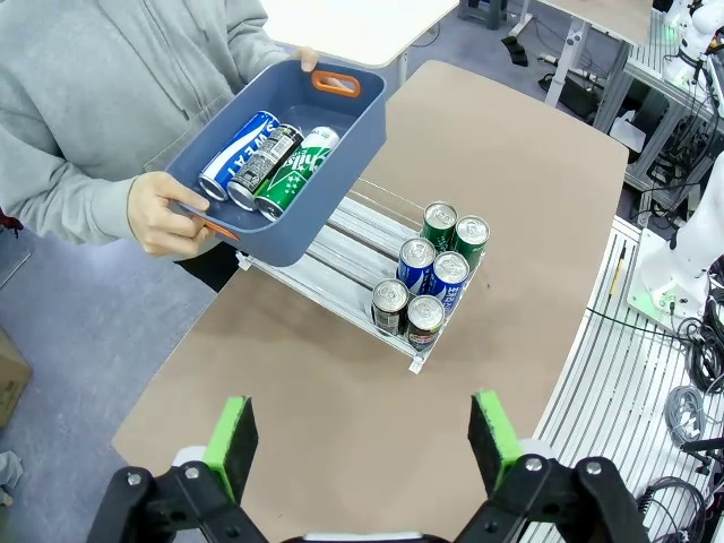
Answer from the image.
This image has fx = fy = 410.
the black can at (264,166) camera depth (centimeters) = 50
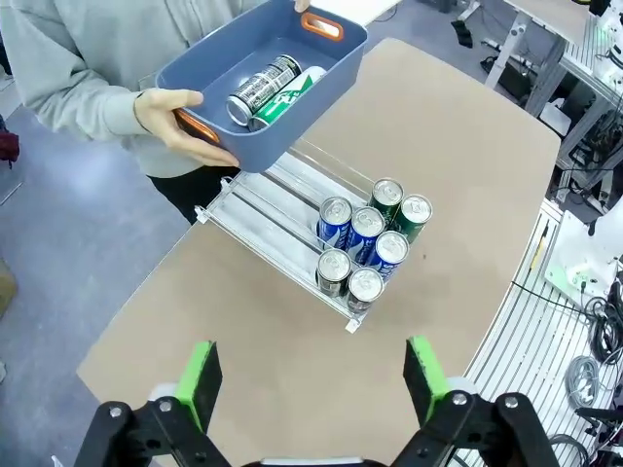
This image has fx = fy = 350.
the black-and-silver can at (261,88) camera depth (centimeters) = 44
